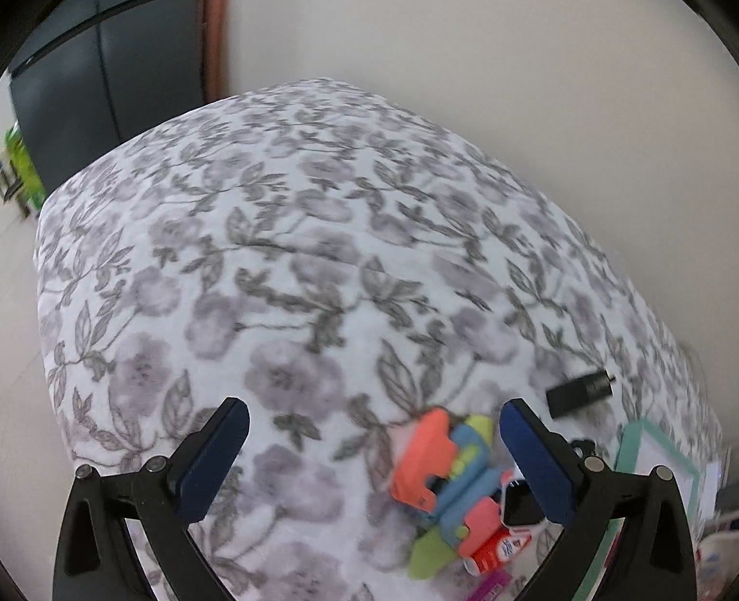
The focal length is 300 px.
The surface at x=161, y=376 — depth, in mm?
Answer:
Its depth is about 186 millimeters.
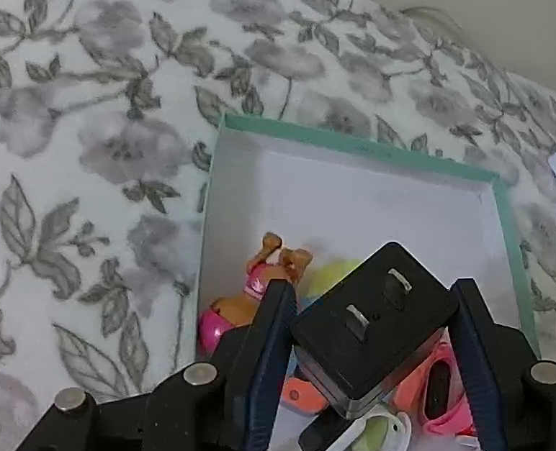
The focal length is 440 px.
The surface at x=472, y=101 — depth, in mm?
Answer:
Its depth is about 418 millimeters.
